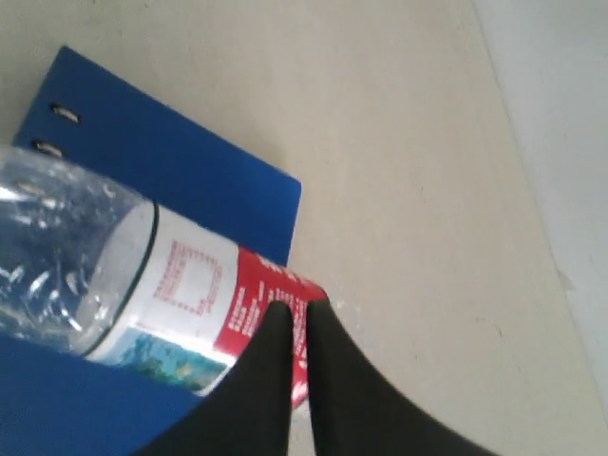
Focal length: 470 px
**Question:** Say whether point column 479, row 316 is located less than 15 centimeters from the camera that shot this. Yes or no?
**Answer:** No.

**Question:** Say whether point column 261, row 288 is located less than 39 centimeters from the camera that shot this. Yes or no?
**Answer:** Yes.

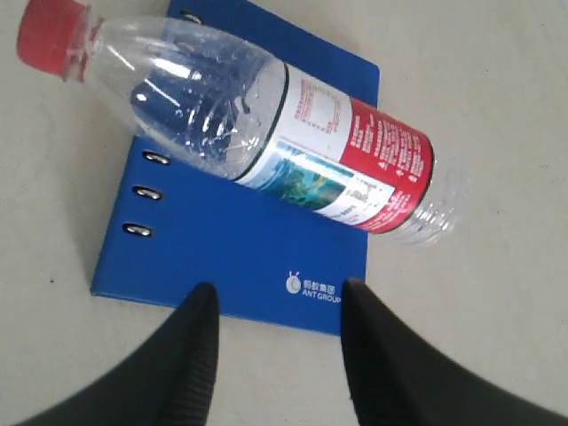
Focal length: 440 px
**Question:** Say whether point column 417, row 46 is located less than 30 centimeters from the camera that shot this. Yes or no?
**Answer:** No.

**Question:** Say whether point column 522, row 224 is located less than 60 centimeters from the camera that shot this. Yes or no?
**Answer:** Yes.

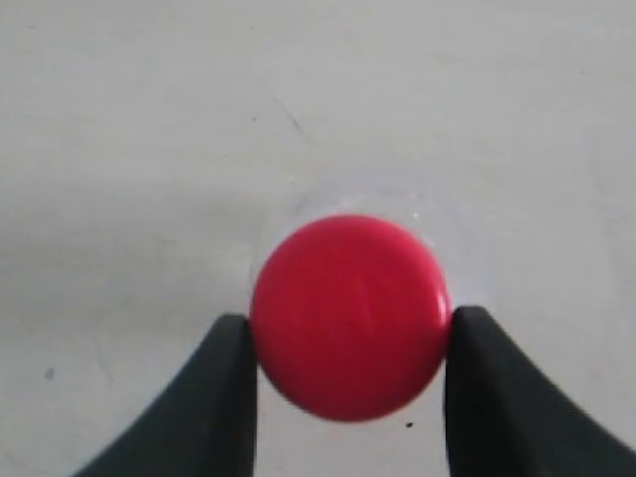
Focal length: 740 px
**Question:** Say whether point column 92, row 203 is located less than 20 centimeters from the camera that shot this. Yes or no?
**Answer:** No.

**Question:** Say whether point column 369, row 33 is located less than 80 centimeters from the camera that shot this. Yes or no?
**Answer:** Yes.

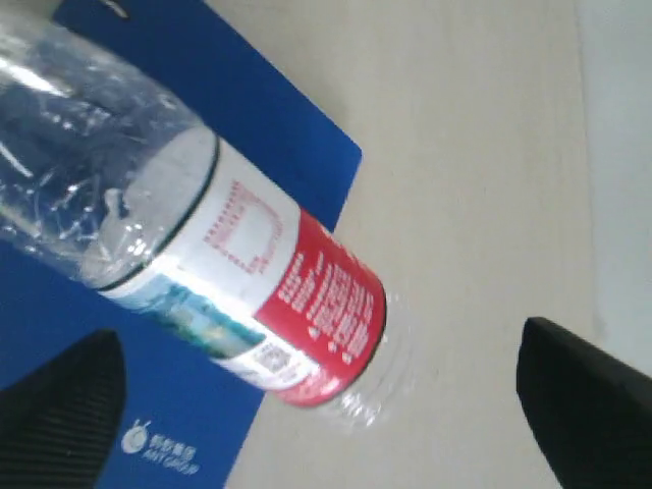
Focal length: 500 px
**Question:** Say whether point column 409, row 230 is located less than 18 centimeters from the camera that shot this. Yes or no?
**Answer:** No.

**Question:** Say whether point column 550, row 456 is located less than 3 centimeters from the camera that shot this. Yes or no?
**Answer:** No.

